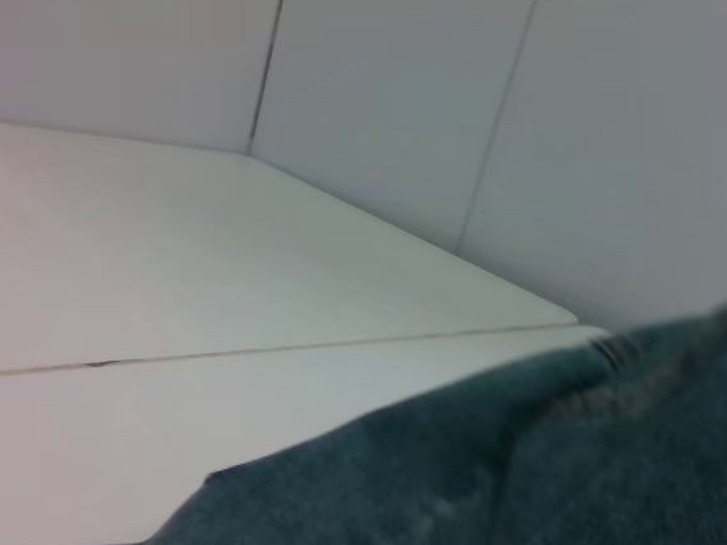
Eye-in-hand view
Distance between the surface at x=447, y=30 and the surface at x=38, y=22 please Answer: 18.1 inches
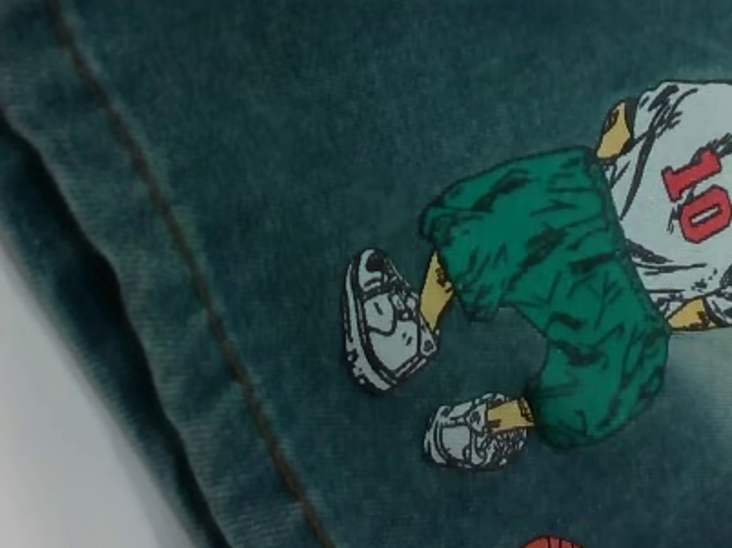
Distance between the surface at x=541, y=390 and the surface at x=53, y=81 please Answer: 4.3 inches
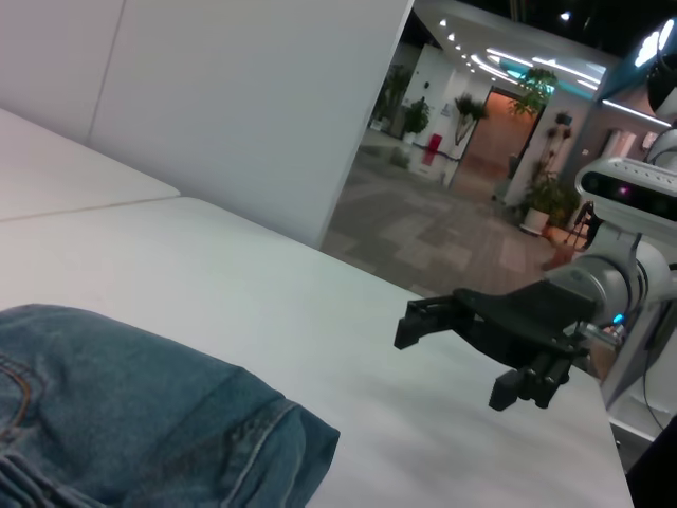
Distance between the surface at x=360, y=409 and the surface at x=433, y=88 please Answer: 221.6 inches
